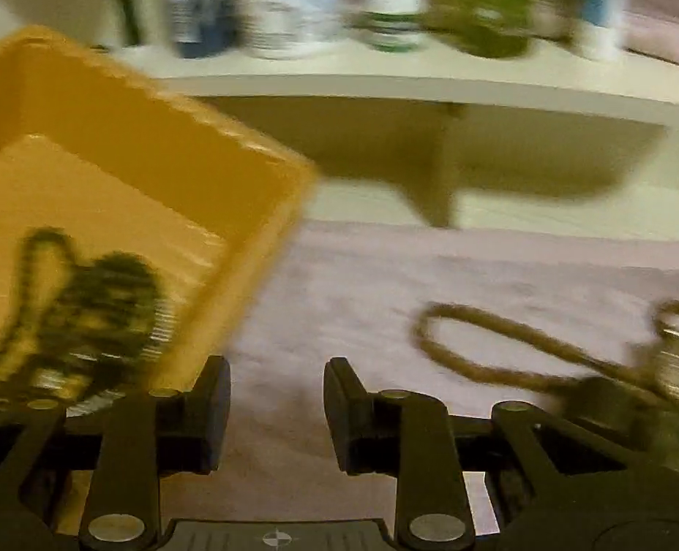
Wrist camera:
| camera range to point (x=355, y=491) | 20.6 centimeters. |
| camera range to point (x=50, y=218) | 28.8 centimeters. |
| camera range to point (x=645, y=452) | 18.0 centimeters. |
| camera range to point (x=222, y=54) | 33.1 centimeters. |
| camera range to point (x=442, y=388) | 24.3 centimeters. |
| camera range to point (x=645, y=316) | 26.2 centimeters. |
